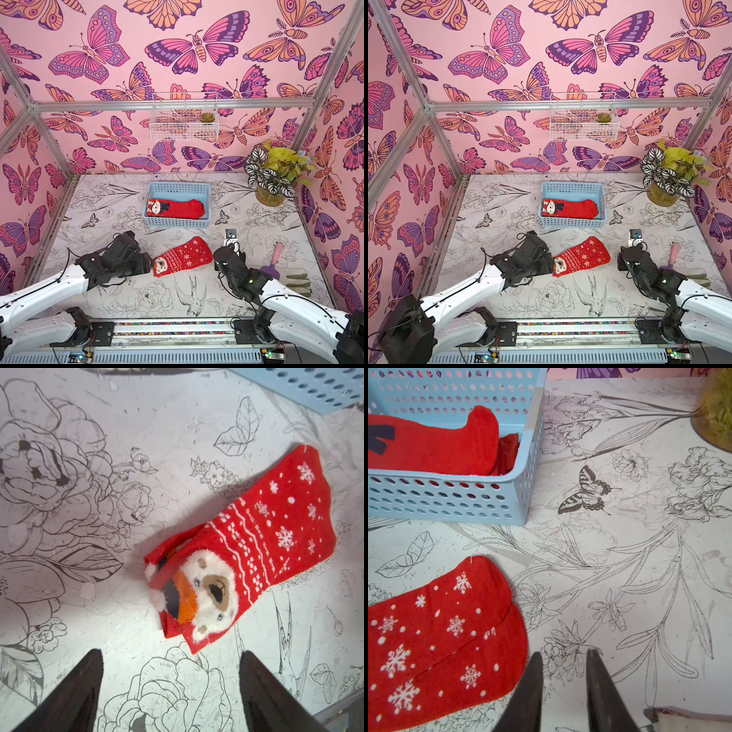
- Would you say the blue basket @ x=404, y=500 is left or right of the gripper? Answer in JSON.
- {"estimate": "left"}
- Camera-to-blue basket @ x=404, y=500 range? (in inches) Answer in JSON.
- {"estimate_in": 8.8}
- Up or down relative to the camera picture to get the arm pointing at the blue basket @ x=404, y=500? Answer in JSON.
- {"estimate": "up"}
